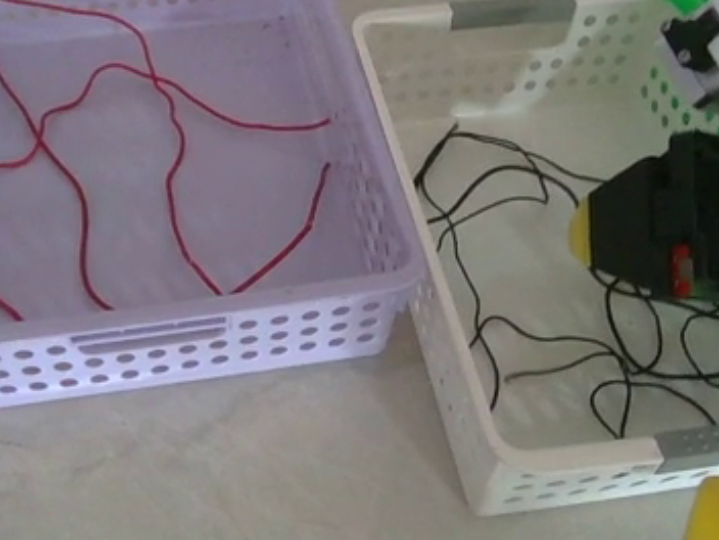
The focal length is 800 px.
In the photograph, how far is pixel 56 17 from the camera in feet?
1.83

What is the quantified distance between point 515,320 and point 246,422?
15.7 cm

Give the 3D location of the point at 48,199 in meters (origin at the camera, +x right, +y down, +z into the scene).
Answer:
(-0.192, -0.043, 0.477)

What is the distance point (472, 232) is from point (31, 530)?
11.35 inches

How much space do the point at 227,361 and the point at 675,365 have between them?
9.24 inches

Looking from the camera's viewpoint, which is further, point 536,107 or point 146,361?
point 536,107

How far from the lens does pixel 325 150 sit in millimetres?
517

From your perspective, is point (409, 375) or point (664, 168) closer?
point (664, 168)

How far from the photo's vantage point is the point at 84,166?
495 millimetres

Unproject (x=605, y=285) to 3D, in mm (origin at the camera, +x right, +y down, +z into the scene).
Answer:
(137, 8, 469)

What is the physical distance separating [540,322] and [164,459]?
0.698 feet

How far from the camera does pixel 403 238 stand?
38.2cm

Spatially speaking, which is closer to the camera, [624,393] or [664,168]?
[664,168]

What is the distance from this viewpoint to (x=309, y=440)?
1.315 feet

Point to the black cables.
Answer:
(532, 340)

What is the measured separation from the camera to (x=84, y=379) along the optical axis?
38.2 cm

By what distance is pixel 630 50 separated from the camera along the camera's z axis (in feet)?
1.77

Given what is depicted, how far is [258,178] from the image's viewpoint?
499 millimetres
